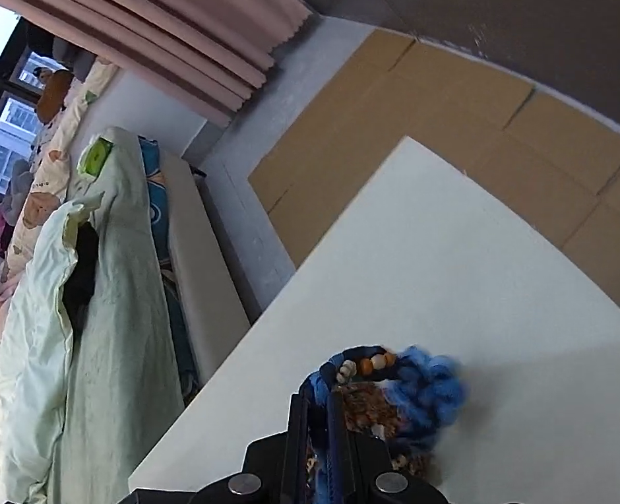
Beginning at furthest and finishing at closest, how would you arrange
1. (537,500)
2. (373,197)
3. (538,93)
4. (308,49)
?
(308,49) → (538,93) → (373,197) → (537,500)

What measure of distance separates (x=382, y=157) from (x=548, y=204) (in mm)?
441

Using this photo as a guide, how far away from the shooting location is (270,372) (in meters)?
0.28

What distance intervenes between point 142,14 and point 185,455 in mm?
1439

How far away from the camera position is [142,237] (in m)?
0.89

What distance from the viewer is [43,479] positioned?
26.11 inches

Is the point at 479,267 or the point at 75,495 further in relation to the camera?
the point at 75,495

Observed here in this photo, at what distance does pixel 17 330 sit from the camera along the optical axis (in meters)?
1.06

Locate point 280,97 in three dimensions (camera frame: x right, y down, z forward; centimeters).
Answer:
(-11.1, -59.7, 148.1)

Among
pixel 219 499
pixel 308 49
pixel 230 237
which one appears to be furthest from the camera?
pixel 308 49

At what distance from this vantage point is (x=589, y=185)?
56.9cm

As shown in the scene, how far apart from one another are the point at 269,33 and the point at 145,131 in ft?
2.15

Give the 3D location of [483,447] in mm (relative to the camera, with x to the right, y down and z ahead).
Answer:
(79, 86, 156)

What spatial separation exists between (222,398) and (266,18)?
152.0 cm

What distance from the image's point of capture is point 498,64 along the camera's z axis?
800 millimetres

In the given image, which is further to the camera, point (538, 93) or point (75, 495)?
point (538, 93)

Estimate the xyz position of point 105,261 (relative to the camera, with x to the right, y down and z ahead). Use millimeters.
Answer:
(-426, 10, 770)

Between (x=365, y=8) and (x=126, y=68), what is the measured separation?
87.4 cm

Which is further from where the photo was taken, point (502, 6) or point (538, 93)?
point (538, 93)

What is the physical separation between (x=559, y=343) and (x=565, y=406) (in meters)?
0.03

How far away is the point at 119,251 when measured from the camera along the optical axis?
0.79 meters

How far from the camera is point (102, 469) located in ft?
1.47

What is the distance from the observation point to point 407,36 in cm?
107.3
